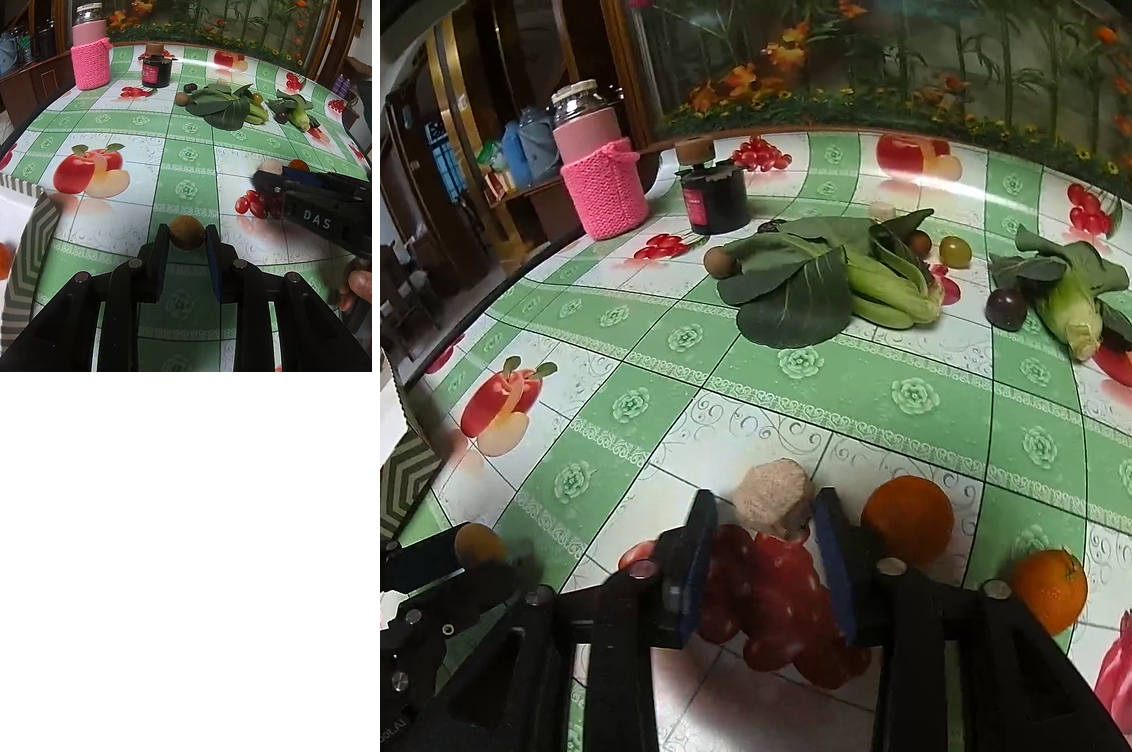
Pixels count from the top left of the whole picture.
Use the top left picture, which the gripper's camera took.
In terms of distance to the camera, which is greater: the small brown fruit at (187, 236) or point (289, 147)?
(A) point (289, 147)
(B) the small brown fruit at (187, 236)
A
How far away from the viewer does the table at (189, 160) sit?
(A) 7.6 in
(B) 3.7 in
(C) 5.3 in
A
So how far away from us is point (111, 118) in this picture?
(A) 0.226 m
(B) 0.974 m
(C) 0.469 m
A
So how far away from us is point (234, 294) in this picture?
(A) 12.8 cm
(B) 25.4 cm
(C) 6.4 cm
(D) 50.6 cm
C
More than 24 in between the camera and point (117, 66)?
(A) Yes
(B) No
B
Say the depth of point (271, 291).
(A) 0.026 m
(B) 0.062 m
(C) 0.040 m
B
